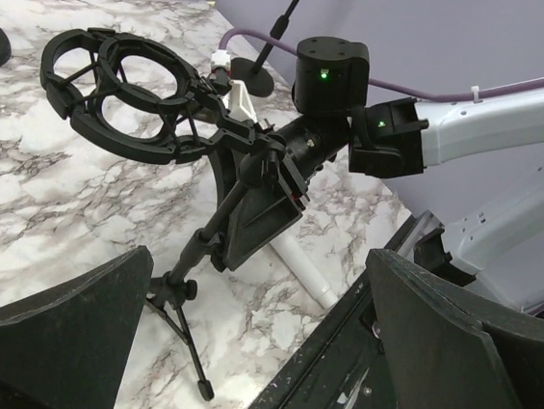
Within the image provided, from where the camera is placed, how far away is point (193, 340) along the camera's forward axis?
0.401 metres

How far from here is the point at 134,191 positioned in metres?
0.502

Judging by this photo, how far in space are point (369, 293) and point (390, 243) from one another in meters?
0.150

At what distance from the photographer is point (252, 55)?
0.894 m

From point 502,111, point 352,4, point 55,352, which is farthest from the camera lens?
point 352,4

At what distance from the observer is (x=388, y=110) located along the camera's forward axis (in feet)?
1.256

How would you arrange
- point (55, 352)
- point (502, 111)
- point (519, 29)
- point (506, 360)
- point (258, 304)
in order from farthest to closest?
point (519, 29), point (258, 304), point (502, 111), point (55, 352), point (506, 360)

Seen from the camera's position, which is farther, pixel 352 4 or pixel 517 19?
pixel 352 4

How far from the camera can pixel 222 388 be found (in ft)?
1.337

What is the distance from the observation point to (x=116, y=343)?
11.9 cm

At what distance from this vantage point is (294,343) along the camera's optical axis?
1.591ft

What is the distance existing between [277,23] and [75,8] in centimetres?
36.3

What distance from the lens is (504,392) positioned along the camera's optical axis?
61mm

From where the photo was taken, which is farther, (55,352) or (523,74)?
(523,74)

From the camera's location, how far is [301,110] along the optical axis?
1.239ft

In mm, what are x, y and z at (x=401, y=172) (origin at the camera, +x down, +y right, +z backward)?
(-33, 133, -388)

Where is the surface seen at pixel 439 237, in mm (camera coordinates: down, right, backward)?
(48, 242, -537)

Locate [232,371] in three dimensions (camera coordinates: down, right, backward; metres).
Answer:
(0.190, -0.045, -0.424)

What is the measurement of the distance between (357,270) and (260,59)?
0.471m

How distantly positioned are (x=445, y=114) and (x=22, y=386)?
388 mm

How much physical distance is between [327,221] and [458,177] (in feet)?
1.098

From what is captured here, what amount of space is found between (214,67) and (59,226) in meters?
0.252
